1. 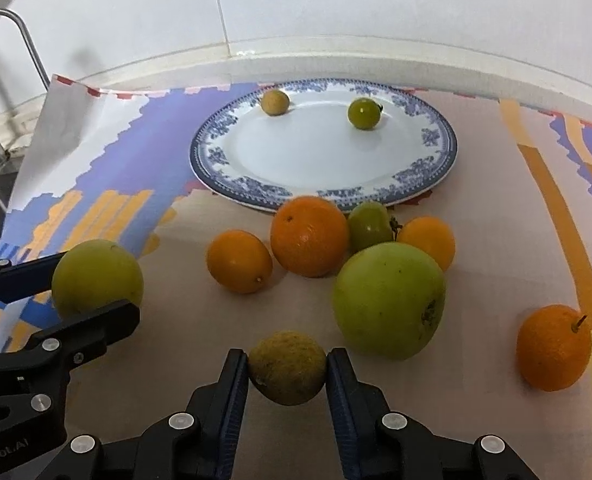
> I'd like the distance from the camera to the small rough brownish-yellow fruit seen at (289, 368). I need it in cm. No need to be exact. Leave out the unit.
10
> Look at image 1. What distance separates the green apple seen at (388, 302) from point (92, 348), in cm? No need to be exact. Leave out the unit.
11
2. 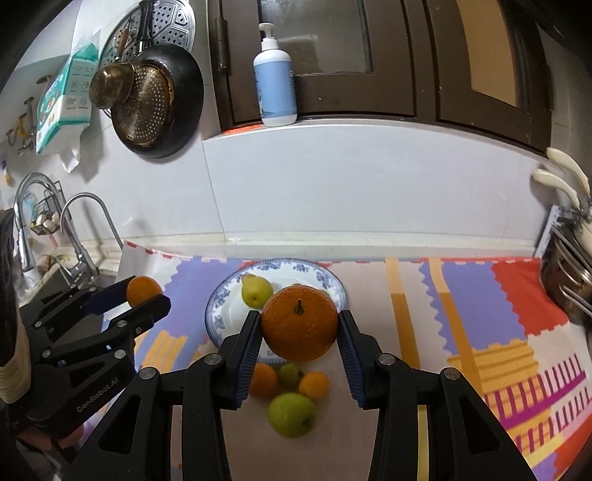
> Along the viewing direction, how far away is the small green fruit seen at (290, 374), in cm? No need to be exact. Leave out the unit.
23
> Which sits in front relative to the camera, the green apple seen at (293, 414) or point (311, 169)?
green apple seen at (293, 414)
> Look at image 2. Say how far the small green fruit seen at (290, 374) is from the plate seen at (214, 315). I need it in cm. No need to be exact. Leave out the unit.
16
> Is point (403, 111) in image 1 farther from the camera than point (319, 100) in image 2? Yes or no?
No.
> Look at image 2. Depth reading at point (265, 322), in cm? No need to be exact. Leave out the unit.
11
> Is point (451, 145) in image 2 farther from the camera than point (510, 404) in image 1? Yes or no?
Yes.
